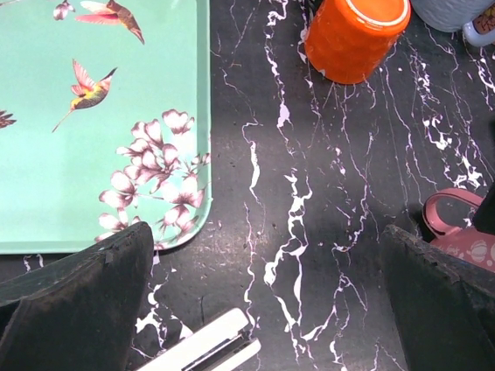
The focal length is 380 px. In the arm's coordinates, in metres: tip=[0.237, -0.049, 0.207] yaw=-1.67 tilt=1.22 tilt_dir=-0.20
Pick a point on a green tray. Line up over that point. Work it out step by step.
Green tray: at (37, 190)
Going straight down, the gripper lands at: (210, 278)
Gap right in the picture ≈ -0.146 m
Gap up in the picture ≈ 0.068 m
Picture right, in the arm's axes = (cos(yaw), sin(yaw)) = (cos(-1.67), sin(-1.67)) = (-0.099, -0.995)
Picture up, in the arm's axes = (-sin(yaw), cos(yaw)) = (0.995, -0.099)
Move = gap right × picture right + gap up × picture up = -0.146 × (-0.099, -0.995) + 0.068 × (0.995, -0.099) = (0.082, 0.139) m
Goal = tip + move = (0.237, -0.049) + (0.082, 0.139) = (0.319, 0.090) m
Distance to move = √(0.082² + 0.139²) = 0.161 m
Lined up before moving (within 0.02 m)? 0.161 ≥ 0.02, so no
